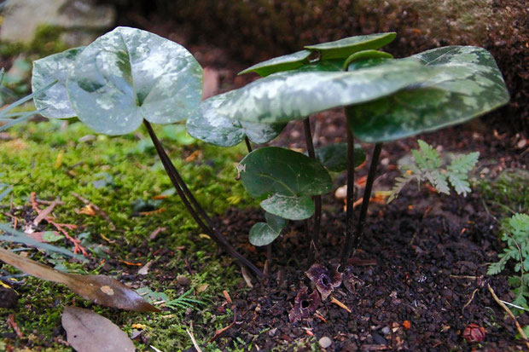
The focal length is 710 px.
wondering how long the thin brown stem @ (x=194, y=204) is
(in millimetres) -> Approximately 137 mm.
Longest side of the heart-shaped leaf @ (x=318, y=90) — how long (millimetres)? -> Approximately 121 mm.
Would the small round leaf @ (x=133, y=82) go between two walls 50 mm apart? -> No.
Between the green shoot @ (x=436, y=171) and the thin brown stem @ (x=194, y=204), how far is it (millimetres)? -> Approximately 185 mm.
how far is it the twig @ (x=59, y=227) to the heart-shaped leaf @ (x=318, y=90)
(in millimetres) -> Approximately 260 mm.
